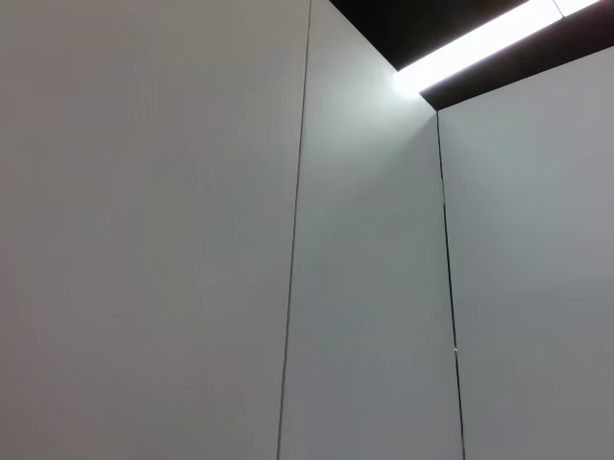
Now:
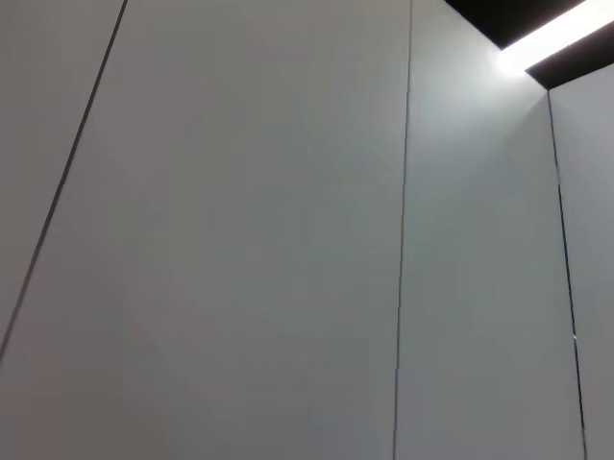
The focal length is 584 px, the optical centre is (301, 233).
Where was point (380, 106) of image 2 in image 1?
[274, 113]
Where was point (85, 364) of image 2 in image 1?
out of view
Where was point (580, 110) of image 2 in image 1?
[465, 131]
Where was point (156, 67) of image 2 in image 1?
[25, 52]
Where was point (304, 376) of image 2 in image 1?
[183, 394]
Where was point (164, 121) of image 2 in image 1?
[32, 111]
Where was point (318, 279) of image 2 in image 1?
[203, 290]
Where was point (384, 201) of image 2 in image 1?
[277, 210]
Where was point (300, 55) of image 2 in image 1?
[191, 53]
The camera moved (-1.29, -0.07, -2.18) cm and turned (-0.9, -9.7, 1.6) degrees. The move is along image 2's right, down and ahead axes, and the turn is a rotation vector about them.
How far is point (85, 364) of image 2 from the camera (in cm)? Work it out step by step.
In image 1: out of view, so can't triangulate
Estimated depth ≈ 42.5 cm
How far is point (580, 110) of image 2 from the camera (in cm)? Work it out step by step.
In image 1: (465, 131)
Lens distortion: small
With the camera's turn undone = (465, 131) rotated by (0.9, 9.7, -1.6) degrees = (575, 108)
Disparity in x = 575 - 580 = -5 px, too small to triangulate
Estimated depth ≈ 101.8 cm
